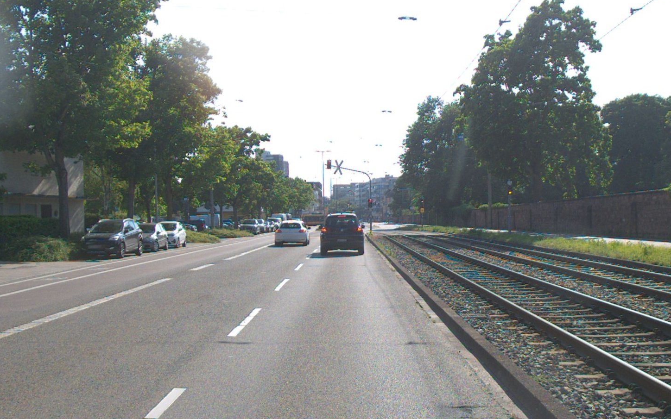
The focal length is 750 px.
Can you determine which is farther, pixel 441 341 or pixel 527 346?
pixel 441 341

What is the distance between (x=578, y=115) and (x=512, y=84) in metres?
6.67

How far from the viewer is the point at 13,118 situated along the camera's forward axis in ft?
104

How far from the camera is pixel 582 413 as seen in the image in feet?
17.2

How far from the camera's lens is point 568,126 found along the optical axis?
180 feet

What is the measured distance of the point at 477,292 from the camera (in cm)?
1432

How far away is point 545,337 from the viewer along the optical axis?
9139 mm

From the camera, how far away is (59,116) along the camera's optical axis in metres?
34.4

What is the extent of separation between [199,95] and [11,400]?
40.1 m

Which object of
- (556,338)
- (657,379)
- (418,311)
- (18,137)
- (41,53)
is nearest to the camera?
(657,379)

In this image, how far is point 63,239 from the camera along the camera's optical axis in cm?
3360

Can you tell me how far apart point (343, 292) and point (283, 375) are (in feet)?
24.9

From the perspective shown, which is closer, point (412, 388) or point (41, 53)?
point (412, 388)

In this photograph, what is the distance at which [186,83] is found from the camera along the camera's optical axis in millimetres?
45545

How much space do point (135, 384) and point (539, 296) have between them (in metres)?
8.99

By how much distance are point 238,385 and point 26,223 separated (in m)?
36.1

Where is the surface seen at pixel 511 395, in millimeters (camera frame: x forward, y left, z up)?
(6268, -1488, -1500)

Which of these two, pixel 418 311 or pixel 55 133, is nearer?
pixel 418 311

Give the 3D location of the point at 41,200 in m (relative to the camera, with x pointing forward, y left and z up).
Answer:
(50.19, 19.53, 0.56)

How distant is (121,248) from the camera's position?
33612 millimetres

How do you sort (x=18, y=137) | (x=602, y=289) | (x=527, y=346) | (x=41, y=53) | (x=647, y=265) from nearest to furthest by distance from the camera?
(x=527, y=346)
(x=602, y=289)
(x=647, y=265)
(x=18, y=137)
(x=41, y=53)

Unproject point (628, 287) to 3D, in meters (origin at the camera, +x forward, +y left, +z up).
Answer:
(14.61, -5.79, -1.48)

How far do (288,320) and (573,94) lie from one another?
4646 centimetres
